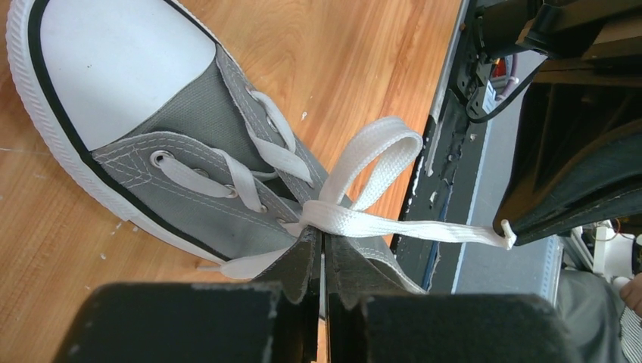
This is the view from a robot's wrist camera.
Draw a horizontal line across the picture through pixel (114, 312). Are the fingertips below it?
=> No
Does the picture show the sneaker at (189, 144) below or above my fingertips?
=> Above
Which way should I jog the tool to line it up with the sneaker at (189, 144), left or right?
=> Left
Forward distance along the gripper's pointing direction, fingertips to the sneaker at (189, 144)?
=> 1.9 centimetres
